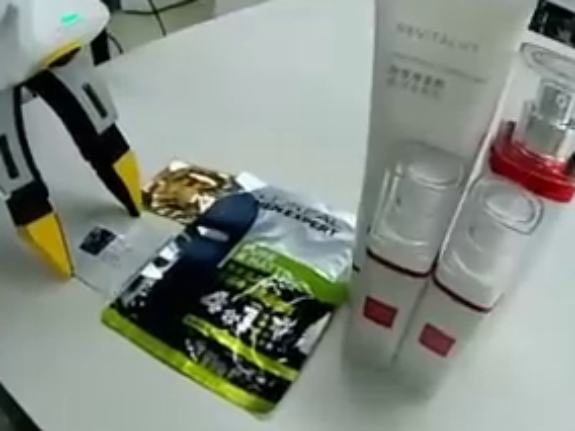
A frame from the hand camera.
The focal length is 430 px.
So how far away from us is the upright bottles at pixel 454,257 in this picture? A rough figure will do.

6 in.

So how far away from us is the spot at pixel 474,245 in this picture? A rough figure will do.

6 in.

So how far away from us is the spot at pixel 407,209 in this picture? A rough figure will do.

6 in.

So how far away from us is the spot at pixel 468,207 in this picture? A rough figure will do.

6 in.

So how far away from us is the spot at pixel 167,425 in this picture? A rough figure will do.

7 in.

So how far away from us is the spot at pixel 493,1 in this picture? A rough figure will do.

5 in.

